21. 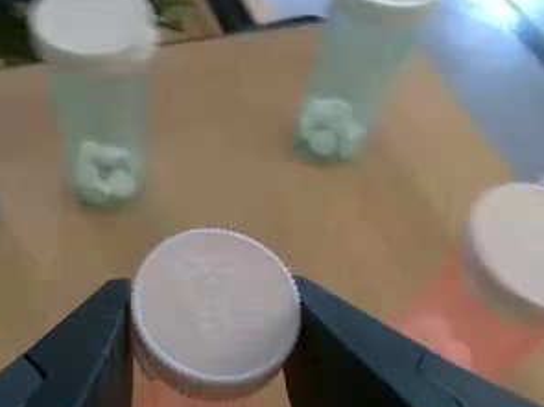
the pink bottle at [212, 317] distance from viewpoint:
9 cm
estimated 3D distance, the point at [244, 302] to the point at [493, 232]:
5 cm
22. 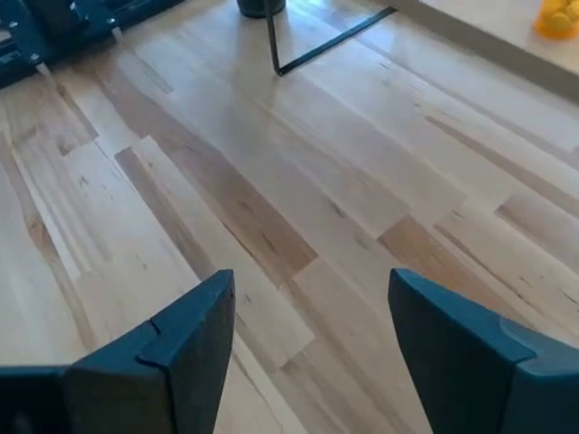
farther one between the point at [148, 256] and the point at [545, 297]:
The point at [148, 256]
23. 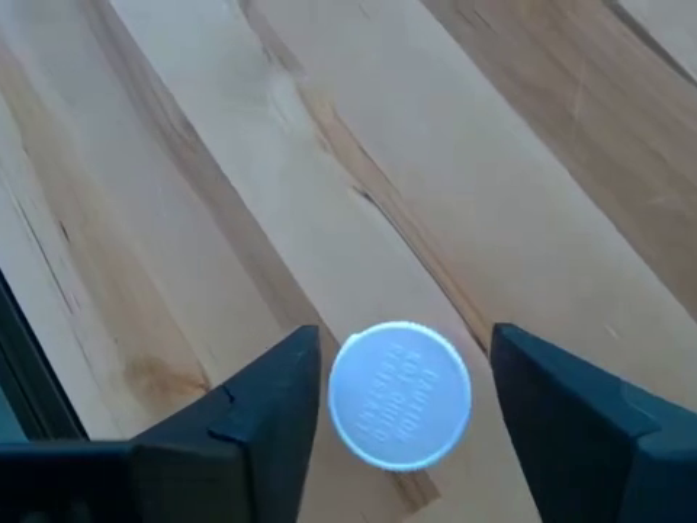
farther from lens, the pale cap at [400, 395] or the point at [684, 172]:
The point at [684, 172]
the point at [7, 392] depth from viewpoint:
18 cm
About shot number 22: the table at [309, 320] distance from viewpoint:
29 cm
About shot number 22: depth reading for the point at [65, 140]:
43 cm
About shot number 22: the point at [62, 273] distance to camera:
33 cm
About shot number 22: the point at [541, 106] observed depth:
39 cm
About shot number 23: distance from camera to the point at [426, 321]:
15 cm
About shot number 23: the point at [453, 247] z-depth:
15 cm
